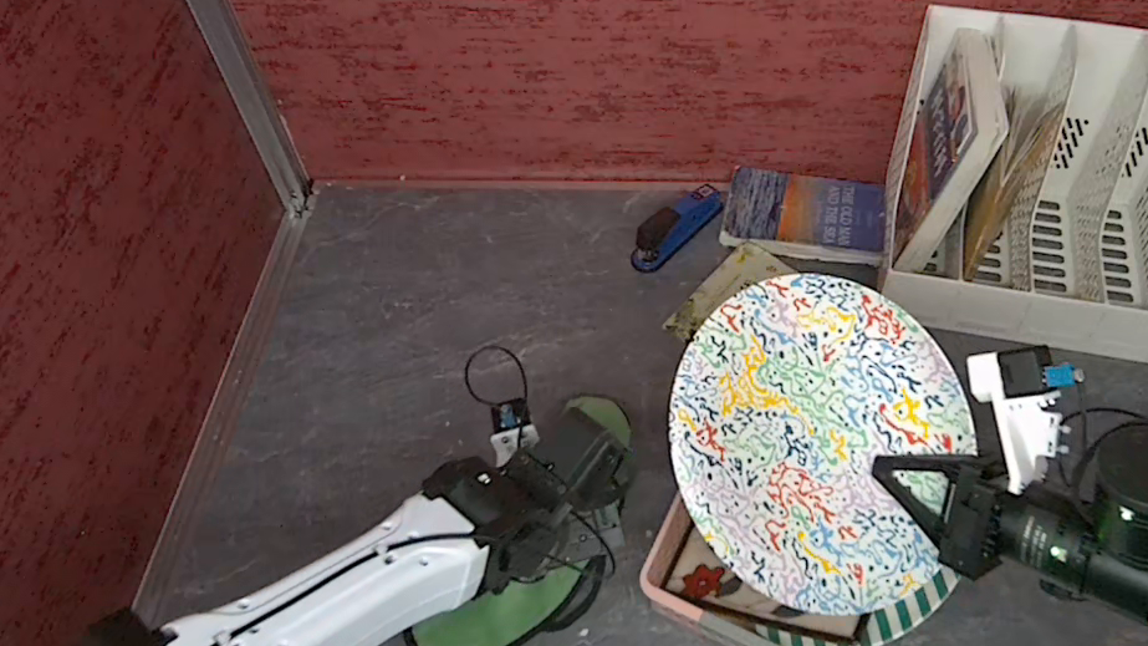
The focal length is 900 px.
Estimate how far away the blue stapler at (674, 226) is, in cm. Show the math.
Real span ≈ 15.6 cm
Opposite edges: (632, 267), (715, 184)
Span in pixels = √((715 − 632)² + (267 − 184)²) = 117 px
Depth = focal length × real span / span in pixels = 900 × 15.6 / 117 = 120.0 cm
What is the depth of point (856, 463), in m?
0.664
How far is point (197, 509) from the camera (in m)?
0.966
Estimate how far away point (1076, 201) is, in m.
1.191
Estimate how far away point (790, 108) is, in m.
1.171
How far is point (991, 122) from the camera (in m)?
0.964
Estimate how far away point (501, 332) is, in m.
1.082
